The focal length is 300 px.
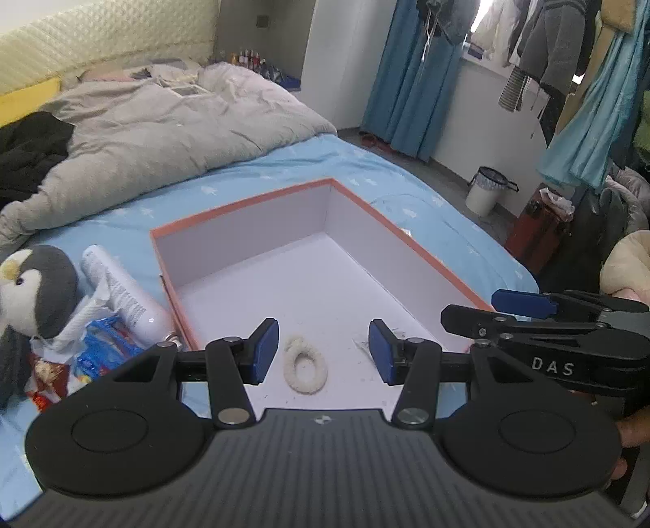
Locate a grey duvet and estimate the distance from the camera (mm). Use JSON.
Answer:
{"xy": [141, 134], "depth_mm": 541}

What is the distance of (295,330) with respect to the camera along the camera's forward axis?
1.347 feet

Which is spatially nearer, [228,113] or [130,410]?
[130,410]

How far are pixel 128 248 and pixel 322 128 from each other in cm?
71.0

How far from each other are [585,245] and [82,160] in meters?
1.787

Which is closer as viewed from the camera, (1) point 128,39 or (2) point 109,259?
(2) point 109,259

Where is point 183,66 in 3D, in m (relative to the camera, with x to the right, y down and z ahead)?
(-0.700, -0.932, 1.176)

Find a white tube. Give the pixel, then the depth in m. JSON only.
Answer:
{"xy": [122, 292], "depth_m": 0.337}

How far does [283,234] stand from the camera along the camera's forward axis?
0.506 meters

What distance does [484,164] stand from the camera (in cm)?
190.7

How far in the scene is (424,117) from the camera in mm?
1948

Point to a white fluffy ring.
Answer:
(304, 363)

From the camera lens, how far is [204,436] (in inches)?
1.99

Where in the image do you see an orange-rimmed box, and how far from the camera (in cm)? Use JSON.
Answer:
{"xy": [368, 211], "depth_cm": 45.4}

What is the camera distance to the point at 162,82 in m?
0.879

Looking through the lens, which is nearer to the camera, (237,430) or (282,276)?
(237,430)

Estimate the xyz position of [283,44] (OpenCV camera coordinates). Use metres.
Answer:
(-0.266, -1.352, 1.603)

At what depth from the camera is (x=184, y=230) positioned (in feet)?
1.214

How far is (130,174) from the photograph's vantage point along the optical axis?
1.621ft

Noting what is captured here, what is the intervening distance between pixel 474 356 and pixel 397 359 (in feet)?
0.090

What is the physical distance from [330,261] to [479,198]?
5.558 feet
